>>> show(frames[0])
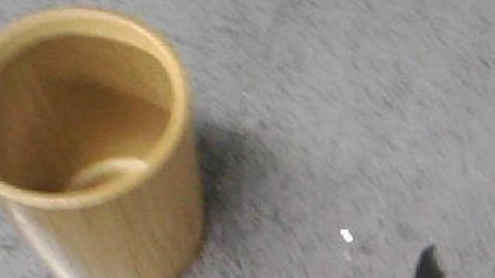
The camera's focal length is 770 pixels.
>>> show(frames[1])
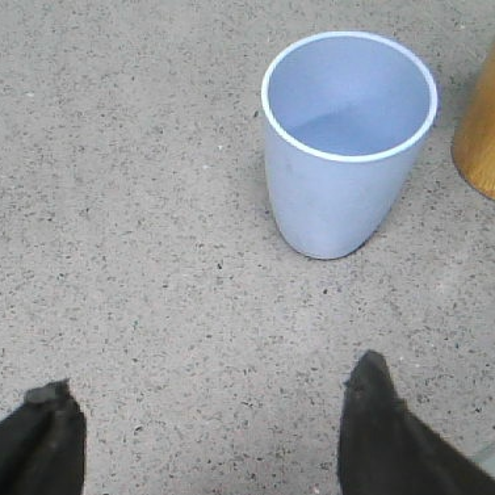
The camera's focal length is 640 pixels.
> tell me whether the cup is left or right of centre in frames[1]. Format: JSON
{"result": "right"}
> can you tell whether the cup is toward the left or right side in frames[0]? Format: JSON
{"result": "left"}
